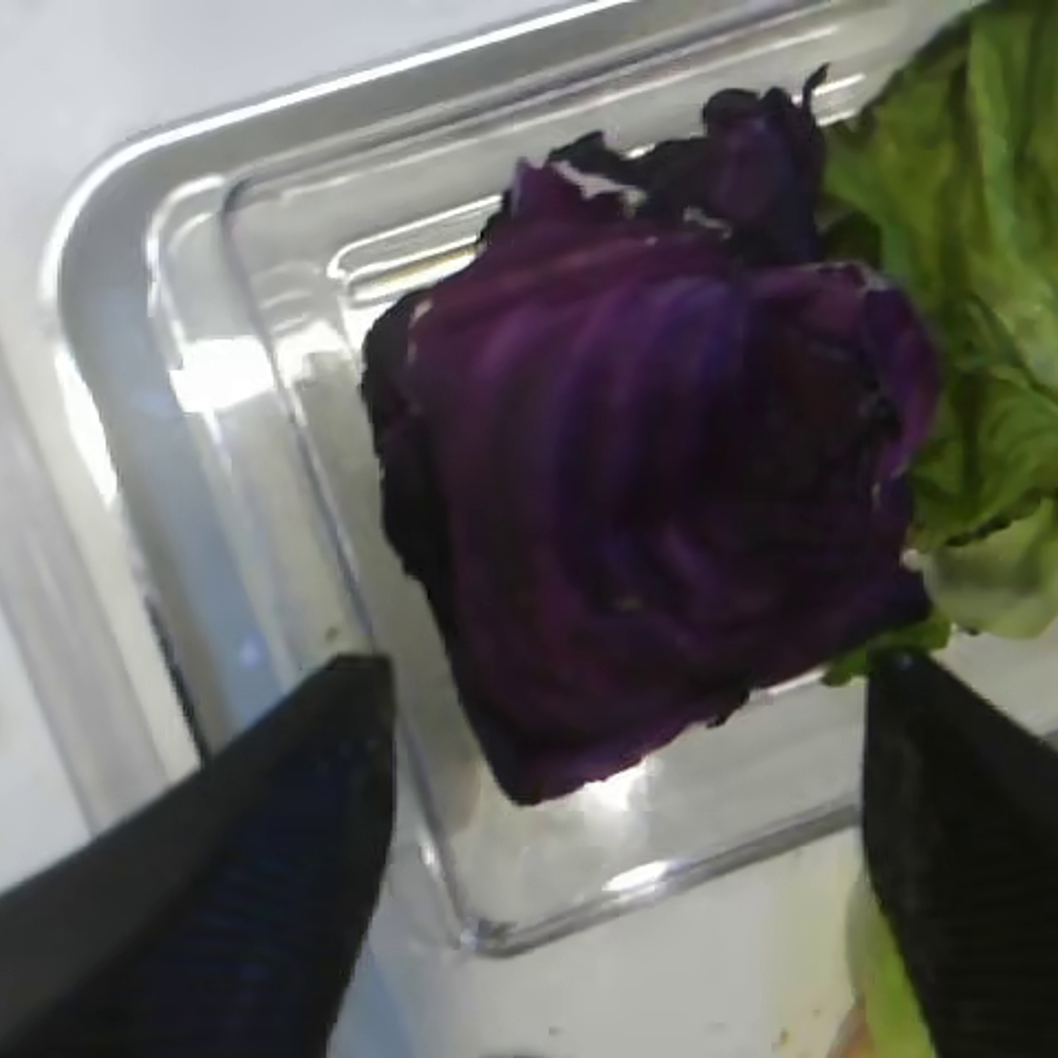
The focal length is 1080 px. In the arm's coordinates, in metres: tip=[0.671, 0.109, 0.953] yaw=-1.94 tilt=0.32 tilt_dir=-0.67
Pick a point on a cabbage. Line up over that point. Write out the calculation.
Cabbage: pixel (651, 419)
Where the gripper would land: (584, 607)
Offset right in the picture ≈ 0.012 m
Offset up in the picture ≈ 0.033 m
Picture right, in the arm's axes = (cos(yaw), sin(yaw)) = (cos(-1.94), sin(-1.94)) = (-0.361, -0.933)
Picture up, in the arm's axes = (-sin(yaw), cos(yaw)) = (0.933, -0.361)
Move = offset right × picture right + offset up × picture up = 0.012 × (-0.361, -0.933) + 0.033 × (0.933, -0.361) = (0.026, -0.023) m
New position = tip + move = (0.671, 0.109) + (0.026, -0.023) = (0.697, 0.086) m
Distance to move = √(0.026² + (-0.023)²) = 0.035 m
Lined up before the move (within 0.02 m)? 0.035 ≥ 0.02, so no
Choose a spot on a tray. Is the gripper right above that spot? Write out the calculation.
Tray: pixel (230, 254)
Where the gripper would land: (584, 607)
Offset right in the picture ≈ -0.067 m
Offset up in the picture ≈ 0.066 m
Picture right, in the arm's axes = (cos(yaw), sin(yaw)) = (cos(-1.94), sin(-1.94)) = (-0.361, -0.933)
Picture up, in the arm's axes = (-sin(yaw), cos(yaw)) = (0.933, -0.361)
Move = offset right × picture right + offset up × picture up = -0.067 × (-0.361, -0.933) + 0.066 × (0.933, -0.361) = (0.086, 0.039) m
New position = tip + move = (0.671, 0.109) + (0.086, 0.039) = (0.757, 0.148) m
Distance to move = √(0.086² + 0.039²) = 0.094 m
Lined up (within 0.02 m)? 0.094 ≥ 0.02, so no
